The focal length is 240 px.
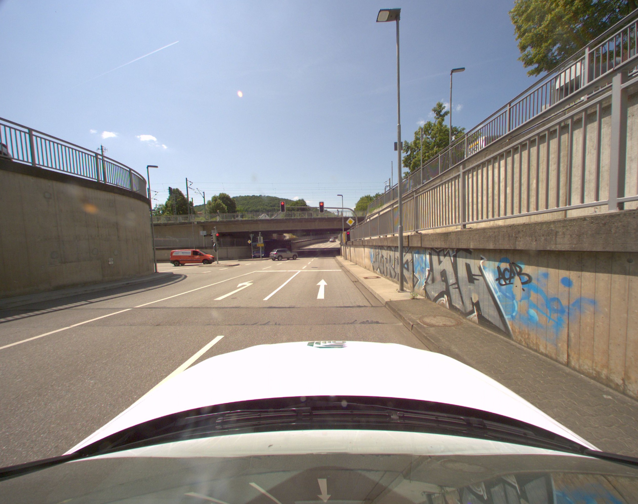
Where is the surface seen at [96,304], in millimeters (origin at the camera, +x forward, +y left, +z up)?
(7078, 6721, -1569)

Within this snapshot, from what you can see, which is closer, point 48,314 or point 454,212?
point 454,212

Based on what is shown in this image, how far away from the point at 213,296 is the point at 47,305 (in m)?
4.43

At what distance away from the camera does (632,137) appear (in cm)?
208

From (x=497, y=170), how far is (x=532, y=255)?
142cm

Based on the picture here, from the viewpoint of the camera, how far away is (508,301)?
3.48m

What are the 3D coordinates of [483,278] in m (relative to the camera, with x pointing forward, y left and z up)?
(3.98, -2.67, -0.46)

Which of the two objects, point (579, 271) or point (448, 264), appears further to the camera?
point (448, 264)

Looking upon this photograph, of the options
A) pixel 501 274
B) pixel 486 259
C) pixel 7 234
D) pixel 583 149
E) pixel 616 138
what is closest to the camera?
pixel 616 138

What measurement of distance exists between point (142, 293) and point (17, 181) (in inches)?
202

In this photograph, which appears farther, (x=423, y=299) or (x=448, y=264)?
(x=423, y=299)

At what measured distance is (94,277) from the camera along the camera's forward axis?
34.1ft

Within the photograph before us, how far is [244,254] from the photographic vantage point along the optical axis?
1684 inches

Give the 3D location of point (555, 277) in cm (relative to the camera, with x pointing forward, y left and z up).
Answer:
(274, -266, -30)

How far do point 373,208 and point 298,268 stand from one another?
49.2 ft

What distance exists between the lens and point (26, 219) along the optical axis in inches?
315

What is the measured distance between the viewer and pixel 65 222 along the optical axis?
926 cm

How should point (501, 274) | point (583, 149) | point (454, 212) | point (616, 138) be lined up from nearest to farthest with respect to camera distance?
point (616, 138), point (583, 149), point (501, 274), point (454, 212)

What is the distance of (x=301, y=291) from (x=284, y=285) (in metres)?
1.78

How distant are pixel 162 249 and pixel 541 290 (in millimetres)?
42449

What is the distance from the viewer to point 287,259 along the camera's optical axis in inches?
1392

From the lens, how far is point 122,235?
12.0 metres

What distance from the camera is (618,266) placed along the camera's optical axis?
2.13 meters
